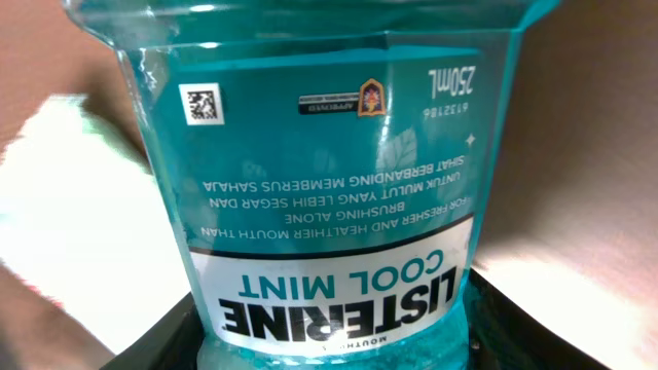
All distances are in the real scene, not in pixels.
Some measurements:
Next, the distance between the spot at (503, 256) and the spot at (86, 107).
Approximately 17.6 centimeters.
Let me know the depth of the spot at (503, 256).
Approximately 9.6 centimeters.
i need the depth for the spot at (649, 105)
Approximately 7.1 centimeters.
